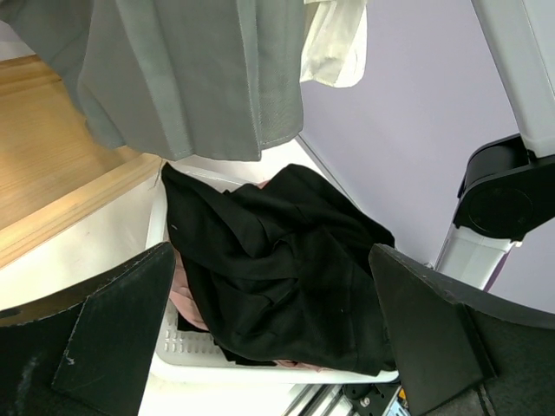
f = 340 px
> If the end effector travels 0.07 m straight along where it's pointed, does it stop short of the grey garment near <176, 80>?
(A) No
(B) Yes
B
> How far would the fingers have to move in a straight line to touch the dark fabric near <274, 255>?
(A) 0.261 m
(B) 0.170 m
A
> The grey garment near <176, 80>, left or right of the fingertips, and how much?
(A) 0.077 m right
(B) 0.077 m left
B
> What's the depth to the white basket near <187, 357>?
(A) 0.412 m
(B) 0.764 m
(C) 2.623 m
(D) 1.415 m
A
> The white basket near <187, 357>, relative to the gripper: left side or right side?
(A) left
(B) right
A
